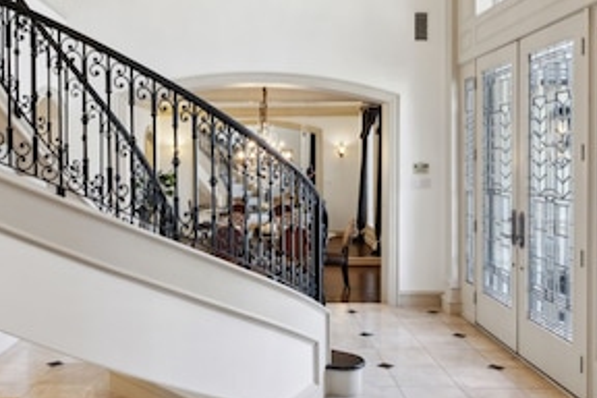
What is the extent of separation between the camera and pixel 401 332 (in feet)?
19.8

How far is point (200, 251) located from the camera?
3.39 m

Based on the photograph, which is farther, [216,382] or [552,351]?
[552,351]

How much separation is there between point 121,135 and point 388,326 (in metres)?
3.71

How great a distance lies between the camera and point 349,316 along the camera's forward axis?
262 inches

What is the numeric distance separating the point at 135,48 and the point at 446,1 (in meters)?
3.24

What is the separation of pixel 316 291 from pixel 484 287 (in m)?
2.40

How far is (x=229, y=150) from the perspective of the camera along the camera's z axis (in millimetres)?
3622

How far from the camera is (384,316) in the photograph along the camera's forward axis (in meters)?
6.63

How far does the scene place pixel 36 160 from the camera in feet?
10.1

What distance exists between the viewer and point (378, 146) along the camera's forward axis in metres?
14.0

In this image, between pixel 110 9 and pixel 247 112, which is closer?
pixel 110 9

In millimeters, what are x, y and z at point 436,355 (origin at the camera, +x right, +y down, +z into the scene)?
(1081, 1239, 5380)

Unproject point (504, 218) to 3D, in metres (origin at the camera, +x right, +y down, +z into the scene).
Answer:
(1.76, 0.16, 5.79)

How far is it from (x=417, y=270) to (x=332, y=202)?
9.57 m

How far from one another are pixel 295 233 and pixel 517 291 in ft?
6.85

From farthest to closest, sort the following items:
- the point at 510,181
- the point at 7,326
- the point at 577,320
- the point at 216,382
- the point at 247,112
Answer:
the point at 247,112, the point at 510,181, the point at 577,320, the point at 216,382, the point at 7,326

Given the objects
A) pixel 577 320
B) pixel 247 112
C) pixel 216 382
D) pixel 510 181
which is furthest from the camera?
pixel 247 112

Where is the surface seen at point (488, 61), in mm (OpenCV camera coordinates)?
(1684, -1246, 5962)

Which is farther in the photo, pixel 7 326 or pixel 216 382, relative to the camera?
pixel 216 382

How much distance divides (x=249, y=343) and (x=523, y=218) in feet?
8.74

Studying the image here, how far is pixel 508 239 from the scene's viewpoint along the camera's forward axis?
5.65 metres

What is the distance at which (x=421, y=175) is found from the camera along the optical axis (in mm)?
6941
